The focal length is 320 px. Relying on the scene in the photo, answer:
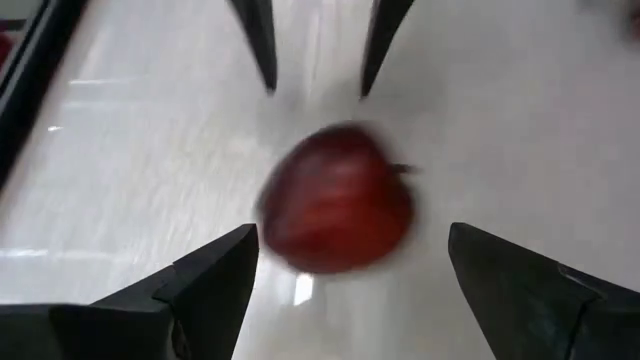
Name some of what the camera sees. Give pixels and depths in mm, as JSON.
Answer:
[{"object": "apple", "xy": [339, 212], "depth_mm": 138}]

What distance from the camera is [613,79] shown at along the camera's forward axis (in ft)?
0.69

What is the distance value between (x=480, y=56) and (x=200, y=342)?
244mm

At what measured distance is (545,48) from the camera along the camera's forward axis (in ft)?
0.74

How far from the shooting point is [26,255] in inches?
8.26

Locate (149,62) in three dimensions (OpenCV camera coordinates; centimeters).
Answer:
(-13.9, -9.7, 25.7)

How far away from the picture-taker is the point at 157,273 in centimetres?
7.1

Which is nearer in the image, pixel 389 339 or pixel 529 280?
pixel 529 280

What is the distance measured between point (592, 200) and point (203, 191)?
237 millimetres

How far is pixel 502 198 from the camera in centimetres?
19.2

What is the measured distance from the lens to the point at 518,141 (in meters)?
0.20

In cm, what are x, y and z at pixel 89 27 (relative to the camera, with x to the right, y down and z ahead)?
(-20.3, -13.5, 27.9)

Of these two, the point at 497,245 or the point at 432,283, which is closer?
the point at 497,245

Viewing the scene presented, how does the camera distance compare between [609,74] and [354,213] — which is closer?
[354,213]

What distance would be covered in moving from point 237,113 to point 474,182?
0.17 meters

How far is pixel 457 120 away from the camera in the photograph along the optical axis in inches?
8.37

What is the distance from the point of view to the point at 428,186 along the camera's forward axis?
0.20m

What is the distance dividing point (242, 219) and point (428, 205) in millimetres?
115
